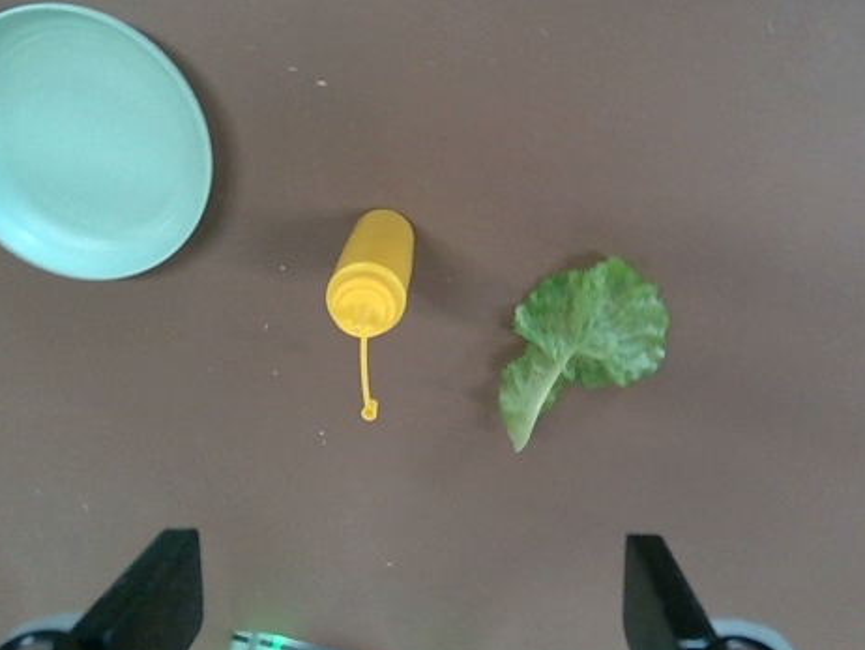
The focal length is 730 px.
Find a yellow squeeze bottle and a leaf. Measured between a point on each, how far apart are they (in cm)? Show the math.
Yellow squeeze bottle: pixel (369, 283), depth ≈ 42.2 cm
Leaf: pixel (594, 325), depth ≈ 56.9 cm
Difference across the image ≈ 15.9 cm
Depth difference = 56.9 - 42.2 = 14.7 cm
Total distance = sqrt(difference across the image^2 + depth difference^2) = sqrt(15.9^2 + 14.7^2) = 21.7 cm
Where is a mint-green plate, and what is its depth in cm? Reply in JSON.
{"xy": [70, 128], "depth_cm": 53.5}
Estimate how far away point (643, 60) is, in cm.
51.6
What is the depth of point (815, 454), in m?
0.628
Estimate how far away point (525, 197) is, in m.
0.553
